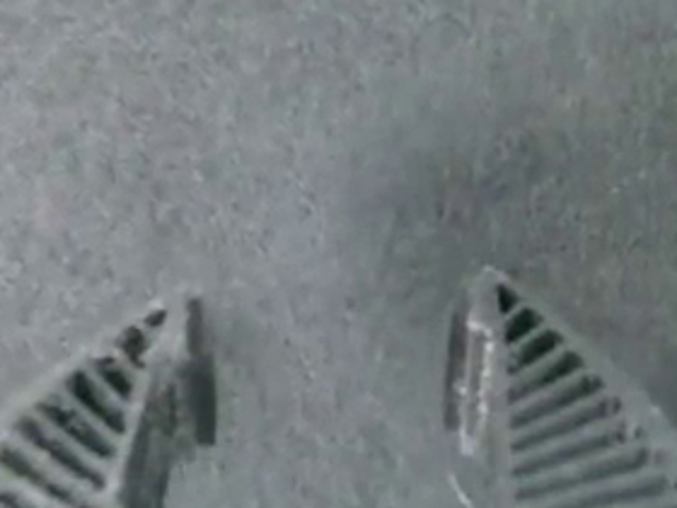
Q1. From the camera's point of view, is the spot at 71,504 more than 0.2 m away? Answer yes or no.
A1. No

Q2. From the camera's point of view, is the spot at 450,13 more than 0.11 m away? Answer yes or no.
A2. Yes

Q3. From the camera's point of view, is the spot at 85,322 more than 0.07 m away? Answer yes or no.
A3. Yes

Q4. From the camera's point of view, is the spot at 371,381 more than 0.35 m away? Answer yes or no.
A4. No

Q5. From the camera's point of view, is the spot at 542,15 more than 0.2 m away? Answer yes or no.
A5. No

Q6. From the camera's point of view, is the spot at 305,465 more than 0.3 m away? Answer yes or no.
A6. No

